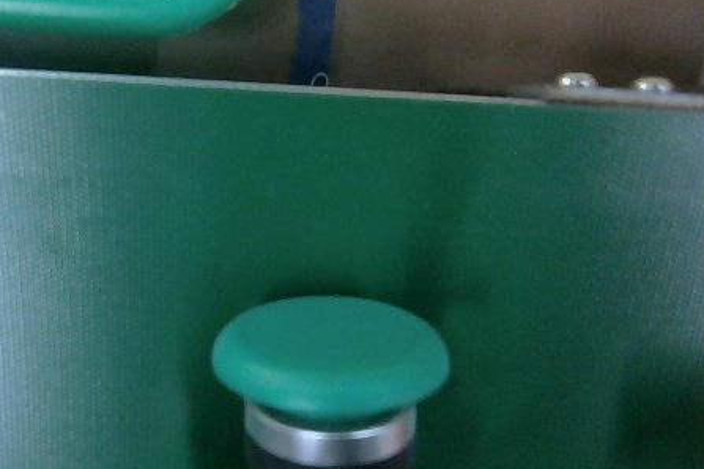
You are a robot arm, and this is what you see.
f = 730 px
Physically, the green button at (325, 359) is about 4 cm in length.
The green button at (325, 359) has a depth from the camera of 12 cm.
